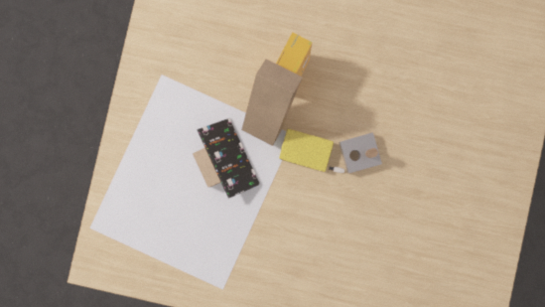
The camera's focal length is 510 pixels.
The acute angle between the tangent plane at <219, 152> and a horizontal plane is 32 deg.
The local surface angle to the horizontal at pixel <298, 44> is 0 deg.
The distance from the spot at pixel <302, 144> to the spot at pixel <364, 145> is 14.6 cm.
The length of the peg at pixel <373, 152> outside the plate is 5.2 cm.
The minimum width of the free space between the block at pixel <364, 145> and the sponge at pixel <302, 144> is 1.5 cm.
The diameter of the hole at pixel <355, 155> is 2.7 cm.
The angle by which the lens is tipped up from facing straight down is 4 deg.
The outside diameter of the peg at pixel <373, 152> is 2.0 cm.
